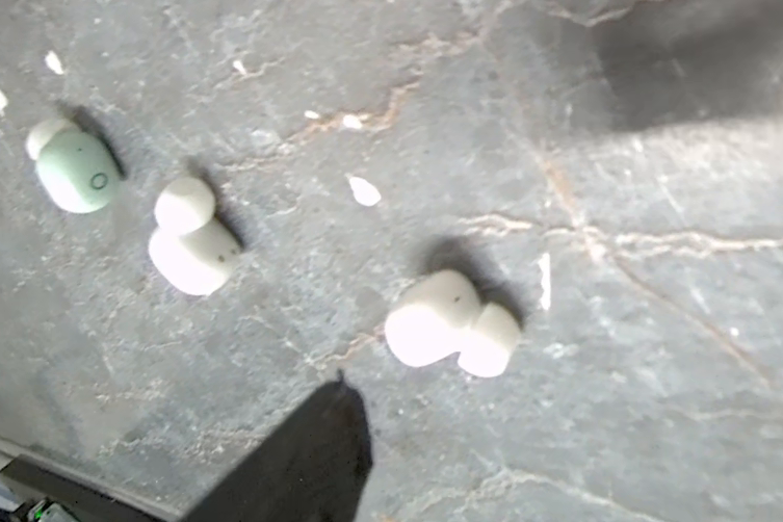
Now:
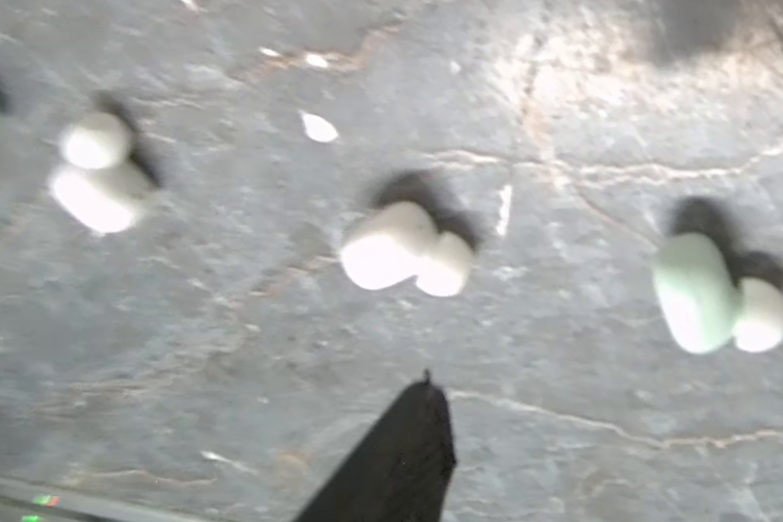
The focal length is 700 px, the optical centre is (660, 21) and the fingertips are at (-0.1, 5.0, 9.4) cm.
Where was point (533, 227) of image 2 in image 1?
[577, 301]
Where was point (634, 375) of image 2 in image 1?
[707, 477]
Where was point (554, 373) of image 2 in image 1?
[622, 465]
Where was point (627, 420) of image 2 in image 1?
out of view
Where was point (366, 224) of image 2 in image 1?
[411, 291]
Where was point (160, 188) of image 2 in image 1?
[246, 250]
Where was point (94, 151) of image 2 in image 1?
[185, 214]
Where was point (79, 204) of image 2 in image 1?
[171, 266]
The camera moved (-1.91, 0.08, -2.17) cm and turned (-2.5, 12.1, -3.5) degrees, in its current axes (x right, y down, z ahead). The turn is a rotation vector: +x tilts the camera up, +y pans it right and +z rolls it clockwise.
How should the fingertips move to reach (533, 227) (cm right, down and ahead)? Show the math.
In image 1: (577, 301)
Lens distortion: small
Corrected for the turn = (577, 301) rotated by (2.5, -12.1, 3.5) degrees = (407, 269)
Parallax in x = 407 - 533 = -126 px
Pixels from centre = 407 - 660 = -253 px
Depth = (focal length * move right - pixels from centre * move ahead) / parallax = (700 * (-1.91) - (-253) * (-2.17)) / (-126) = (-1337 - 549.01) / (-126) = -1886.01 / (-126) = 15.0 cm
Right of the camera ≈ -2.7 cm
Down from the camera ≈ 4.1 cm
From the fingertips = (right, down, depth) - fingertips = (-2.7, 4.1, 15.0) - (-0.1, 5.0, 9.4) = (-2.6, -0.9, 5.6) cm
Between the fingers? no
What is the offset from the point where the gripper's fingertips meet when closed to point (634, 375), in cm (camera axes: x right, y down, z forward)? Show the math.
In image 1: (707, 477)
Lens distortion: small
Corrected for the turn = (707, 477) rotated by (2.5, -12.1, 3.5) degrees = (532, 437)
Parallax in x = 532 - 634 = -102 px
Pixels from centre = 532 - 660 = -128 px
Depth = (focal length * move right - pixels from centre * move ahead) / parallax = (700 * (-1.91) - (-128) * (-2.17)) / (-102) = (-1337 - 277.76) / (-102) = -1614.76 / (-102) = 15.8 cm
Right of the camera ≈ -0.6 cm
Down from the camera ≈ 7.6 cm
From the fingertips = (right, down, depth) - fingertips = (-0.6, 7.6, 15.8) - (-0.1, 5.0, 9.4) = (-0.5, 2.6, 6.4) cm
Between the fingers? no
